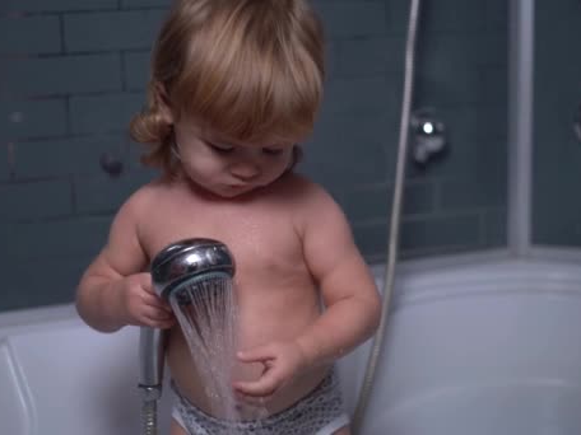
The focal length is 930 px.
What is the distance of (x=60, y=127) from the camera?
4.41ft

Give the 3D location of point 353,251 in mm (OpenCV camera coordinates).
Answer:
(71, 38, 1046)

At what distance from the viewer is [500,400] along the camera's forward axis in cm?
146

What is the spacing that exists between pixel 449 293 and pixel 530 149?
0.32 meters

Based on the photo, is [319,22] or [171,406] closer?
[319,22]

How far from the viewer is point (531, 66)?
5.19 ft

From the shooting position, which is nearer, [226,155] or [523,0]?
[226,155]

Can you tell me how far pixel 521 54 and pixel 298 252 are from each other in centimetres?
74

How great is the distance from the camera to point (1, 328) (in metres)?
1.30

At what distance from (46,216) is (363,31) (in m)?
0.58

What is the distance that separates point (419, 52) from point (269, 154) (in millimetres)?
682

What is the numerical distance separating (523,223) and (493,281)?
17 cm

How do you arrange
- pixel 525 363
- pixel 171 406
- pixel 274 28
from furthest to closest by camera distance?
pixel 525 363
pixel 171 406
pixel 274 28

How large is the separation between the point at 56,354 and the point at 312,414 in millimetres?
398

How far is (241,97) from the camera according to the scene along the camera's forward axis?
88 centimetres

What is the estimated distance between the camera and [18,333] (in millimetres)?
1275

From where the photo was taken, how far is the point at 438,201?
5.32 feet

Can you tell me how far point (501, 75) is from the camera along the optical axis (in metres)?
1.60

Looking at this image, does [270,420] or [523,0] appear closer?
[270,420]

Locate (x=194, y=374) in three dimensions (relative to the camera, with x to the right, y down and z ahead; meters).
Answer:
(-0.11, 0.18, 1.03)

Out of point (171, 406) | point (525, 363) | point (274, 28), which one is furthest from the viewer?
point (525, 363)

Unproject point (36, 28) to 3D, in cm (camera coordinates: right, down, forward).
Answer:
(-36, -27, 130)

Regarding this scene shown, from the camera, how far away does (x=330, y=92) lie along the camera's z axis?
1.50 meters
